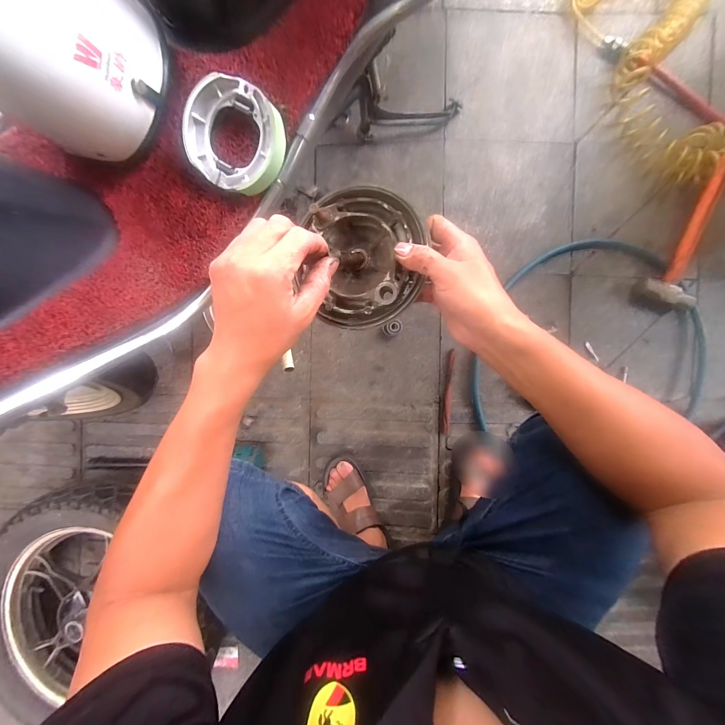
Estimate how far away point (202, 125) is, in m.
0.378
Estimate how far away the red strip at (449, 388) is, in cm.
68.9
